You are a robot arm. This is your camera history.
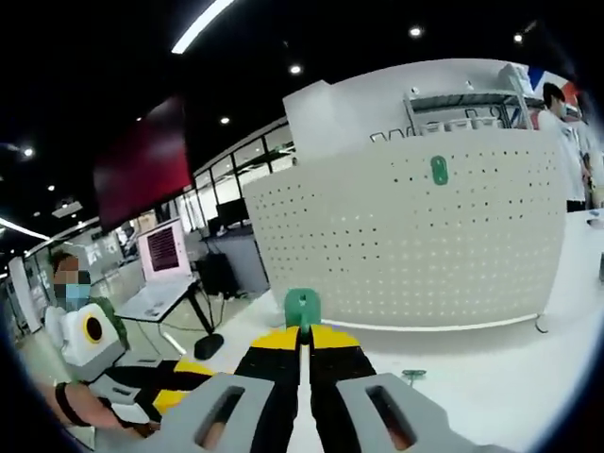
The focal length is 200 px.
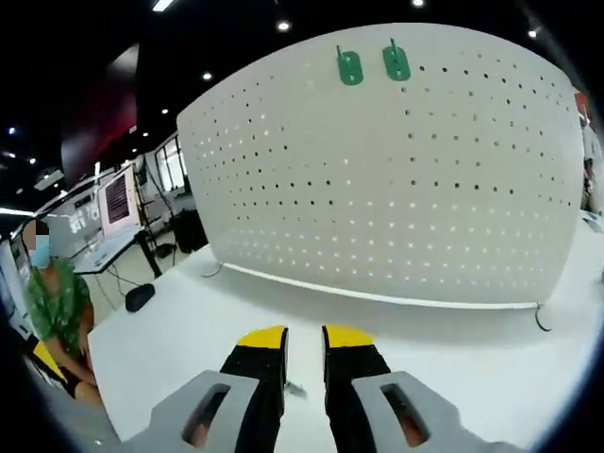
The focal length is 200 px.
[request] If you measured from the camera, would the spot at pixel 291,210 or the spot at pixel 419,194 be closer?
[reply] the spot at pixel 419,194
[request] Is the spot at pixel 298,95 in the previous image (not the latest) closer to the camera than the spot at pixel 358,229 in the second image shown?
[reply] no
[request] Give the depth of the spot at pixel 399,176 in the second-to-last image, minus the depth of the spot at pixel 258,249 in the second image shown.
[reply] -8 centimetres
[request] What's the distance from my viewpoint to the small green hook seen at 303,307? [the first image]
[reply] 13 centimetres
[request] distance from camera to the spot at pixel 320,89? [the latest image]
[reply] 18 centimetres
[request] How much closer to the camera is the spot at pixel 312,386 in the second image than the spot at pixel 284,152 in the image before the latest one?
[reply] 347 centimetres
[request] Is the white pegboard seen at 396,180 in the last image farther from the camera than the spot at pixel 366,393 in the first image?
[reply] yes
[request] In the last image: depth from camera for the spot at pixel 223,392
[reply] 5 centimetres
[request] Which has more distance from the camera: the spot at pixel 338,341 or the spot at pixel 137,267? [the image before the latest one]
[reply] the spot at pixel 137,267
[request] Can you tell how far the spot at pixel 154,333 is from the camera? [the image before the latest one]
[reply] 175 centimetres
